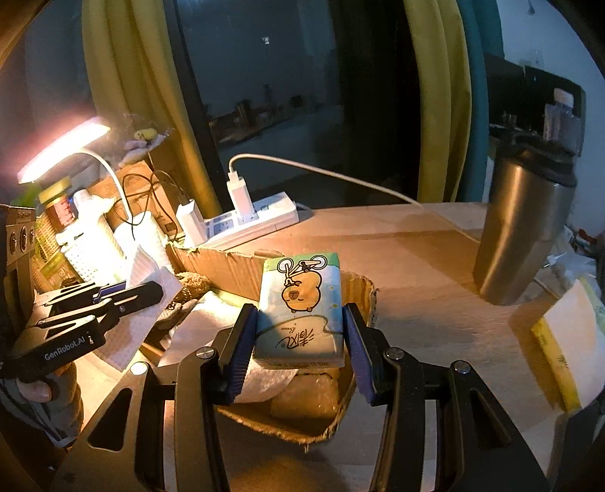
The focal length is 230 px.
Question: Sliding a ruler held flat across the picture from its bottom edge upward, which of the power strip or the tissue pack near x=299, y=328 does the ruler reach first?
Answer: the tissue pack

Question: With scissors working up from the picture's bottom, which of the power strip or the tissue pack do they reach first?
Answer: the tissue pack

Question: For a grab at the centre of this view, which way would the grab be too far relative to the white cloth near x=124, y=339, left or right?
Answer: right

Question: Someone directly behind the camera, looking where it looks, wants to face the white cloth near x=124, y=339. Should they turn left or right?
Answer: left

